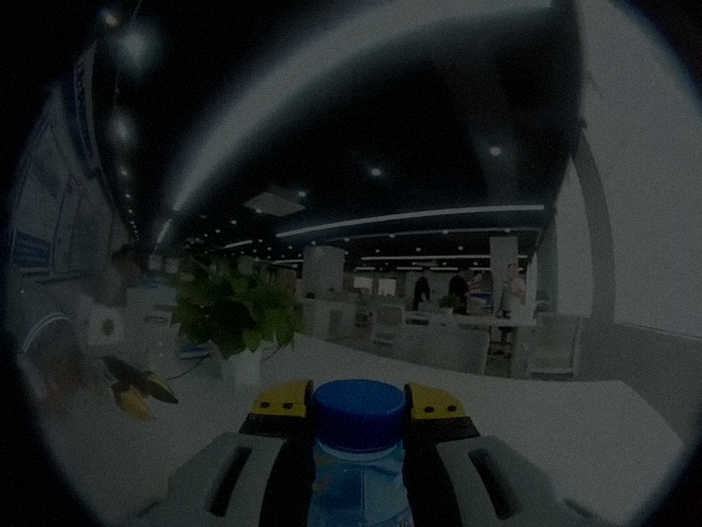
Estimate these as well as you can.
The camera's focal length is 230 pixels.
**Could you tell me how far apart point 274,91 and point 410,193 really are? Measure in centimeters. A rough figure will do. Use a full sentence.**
The distance separating point 274,91 and point 410,193 is roughly 251 cm.

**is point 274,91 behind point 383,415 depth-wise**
Yep

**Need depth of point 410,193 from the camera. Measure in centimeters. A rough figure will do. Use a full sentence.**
Measured from the camera, point 410,193 is 345 cm away.

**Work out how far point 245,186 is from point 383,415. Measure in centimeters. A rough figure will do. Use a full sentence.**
Taking depth into account, point 245,186 and point 383,415 are 421 cm apart.

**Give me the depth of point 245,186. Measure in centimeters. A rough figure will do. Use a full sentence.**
The camera is separated from point 245,186 by 346 cm.

